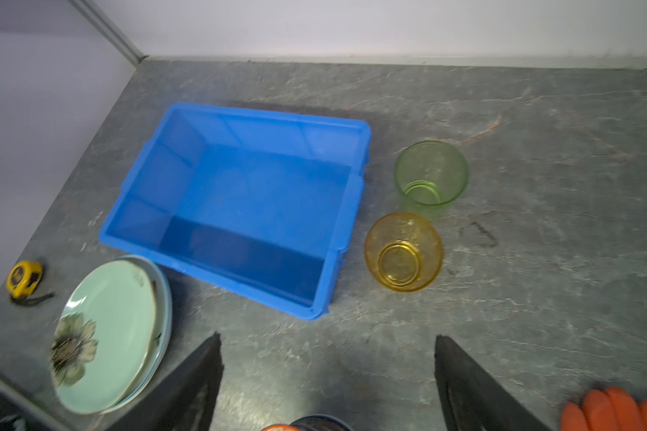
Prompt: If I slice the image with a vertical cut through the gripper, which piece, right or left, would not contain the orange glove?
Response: Left

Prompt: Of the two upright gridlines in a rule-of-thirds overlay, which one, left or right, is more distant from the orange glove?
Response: Left

